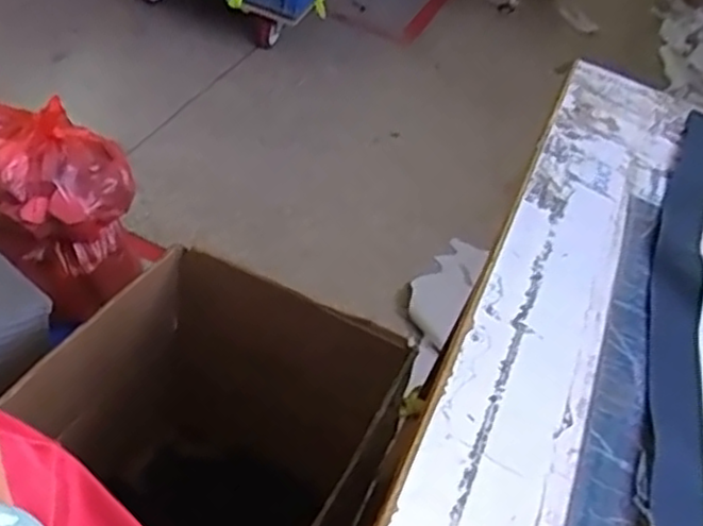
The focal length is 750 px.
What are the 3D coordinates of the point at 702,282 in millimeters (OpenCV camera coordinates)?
(271, 16, 605)

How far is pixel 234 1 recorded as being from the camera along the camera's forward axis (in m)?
2.051

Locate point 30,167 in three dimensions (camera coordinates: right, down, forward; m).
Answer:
(-0.440, -0.131, 1.013)

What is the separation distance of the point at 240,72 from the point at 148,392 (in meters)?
1.221

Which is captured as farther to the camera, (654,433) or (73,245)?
(73,245)

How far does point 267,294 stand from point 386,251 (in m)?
0.798

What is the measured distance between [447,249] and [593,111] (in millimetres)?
1031

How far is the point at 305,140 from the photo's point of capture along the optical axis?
2.029 m

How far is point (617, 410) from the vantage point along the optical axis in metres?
0.481

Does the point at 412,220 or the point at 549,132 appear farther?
the point at 412,220

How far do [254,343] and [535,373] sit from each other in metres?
0.600

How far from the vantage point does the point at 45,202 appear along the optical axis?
1018mm

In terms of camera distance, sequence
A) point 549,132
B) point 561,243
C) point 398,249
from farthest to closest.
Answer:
point 398,249 → point 549,132 → point 561,243

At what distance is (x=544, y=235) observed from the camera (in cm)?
60.9

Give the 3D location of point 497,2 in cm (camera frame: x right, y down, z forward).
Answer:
(49.9, -89.8, 273.2)

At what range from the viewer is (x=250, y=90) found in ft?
6.858

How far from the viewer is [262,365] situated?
1.047 meters

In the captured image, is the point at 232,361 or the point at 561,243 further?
the point at 232,361

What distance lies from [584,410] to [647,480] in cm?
5.4

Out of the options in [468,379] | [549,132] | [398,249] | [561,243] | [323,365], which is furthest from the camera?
[398,249]

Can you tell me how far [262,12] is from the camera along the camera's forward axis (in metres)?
2.023

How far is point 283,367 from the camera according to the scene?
1032 millimetres

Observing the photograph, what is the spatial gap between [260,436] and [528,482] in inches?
28.29
